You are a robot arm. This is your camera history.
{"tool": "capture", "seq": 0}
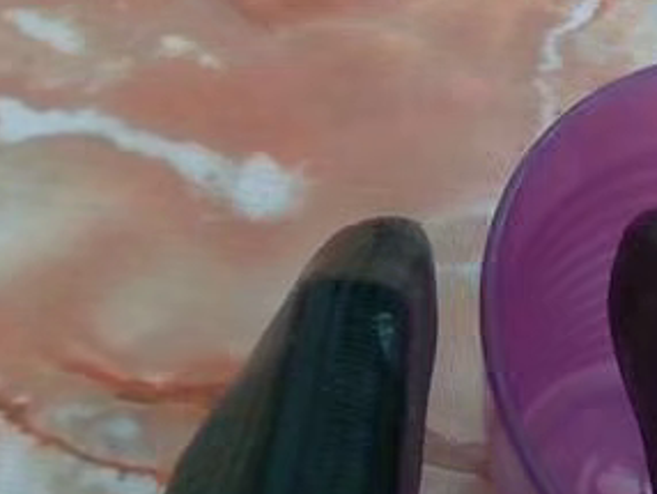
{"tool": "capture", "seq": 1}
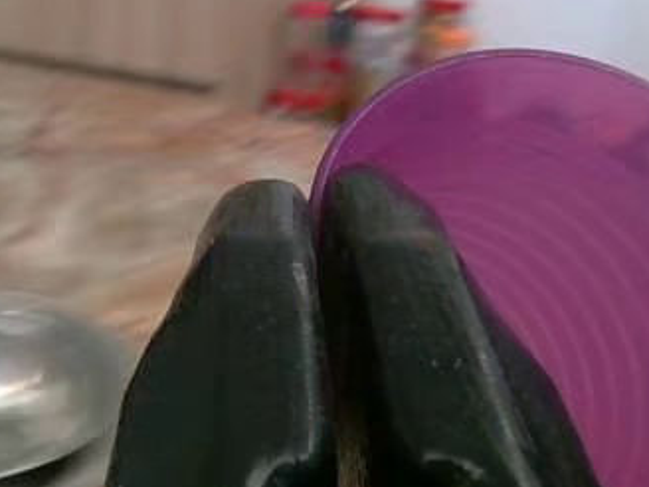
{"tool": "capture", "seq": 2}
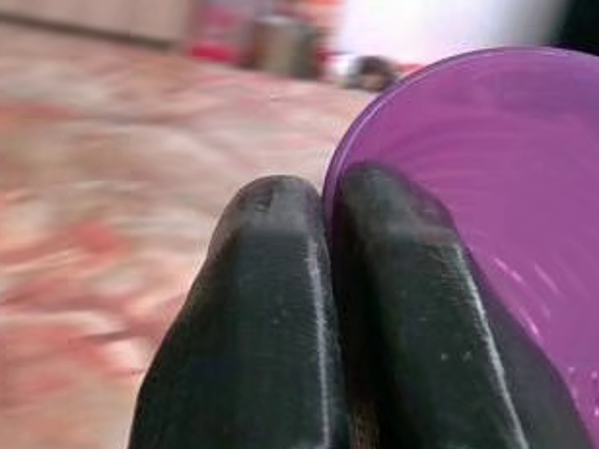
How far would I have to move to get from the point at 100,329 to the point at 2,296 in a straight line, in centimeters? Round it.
About 6 centimeters
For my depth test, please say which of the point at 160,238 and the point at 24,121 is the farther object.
The point at 24,121
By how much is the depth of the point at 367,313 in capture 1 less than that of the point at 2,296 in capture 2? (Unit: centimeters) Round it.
35 centimeters
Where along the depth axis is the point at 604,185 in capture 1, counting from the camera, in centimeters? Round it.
About 13 centimeters
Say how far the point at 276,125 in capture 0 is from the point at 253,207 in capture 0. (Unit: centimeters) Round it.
About 2 centimeters
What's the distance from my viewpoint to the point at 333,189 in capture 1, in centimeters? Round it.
About 9 centimeters
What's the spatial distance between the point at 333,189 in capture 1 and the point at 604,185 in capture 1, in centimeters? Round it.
About 6 centimeters
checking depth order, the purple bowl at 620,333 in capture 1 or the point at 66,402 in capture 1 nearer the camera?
The purple bowl at 620,333 in capture 1
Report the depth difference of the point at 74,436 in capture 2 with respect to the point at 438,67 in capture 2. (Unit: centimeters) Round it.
About 22 centimeters
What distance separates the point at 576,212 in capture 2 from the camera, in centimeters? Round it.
About 13 centimeters
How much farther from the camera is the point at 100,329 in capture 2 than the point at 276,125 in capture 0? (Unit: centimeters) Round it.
19 centimeters
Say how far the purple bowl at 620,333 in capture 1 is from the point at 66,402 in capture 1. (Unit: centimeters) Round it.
About 26 centimeters
